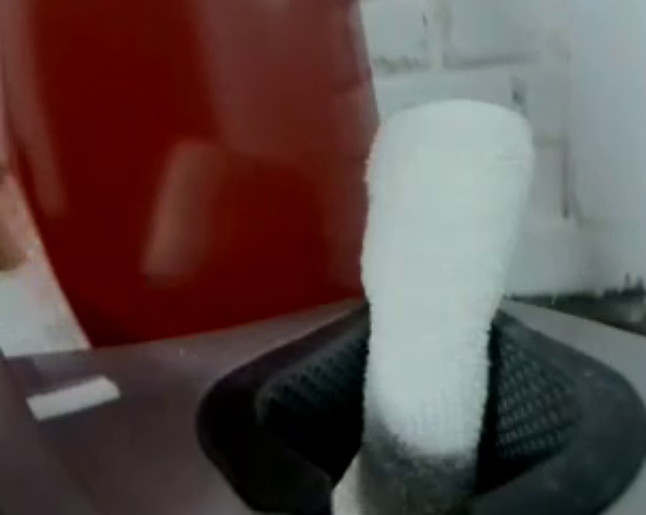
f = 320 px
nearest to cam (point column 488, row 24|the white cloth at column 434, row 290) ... The white cloth at column 434, row 290
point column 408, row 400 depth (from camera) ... 0.094 meters
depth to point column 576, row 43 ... 0.132 meters
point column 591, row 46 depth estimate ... 0.126 meters
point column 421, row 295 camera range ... 0.091 meters
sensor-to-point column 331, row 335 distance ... 0.095 meters
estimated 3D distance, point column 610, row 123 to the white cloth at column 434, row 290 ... 0.189 meters
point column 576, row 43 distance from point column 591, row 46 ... 0.011 meters
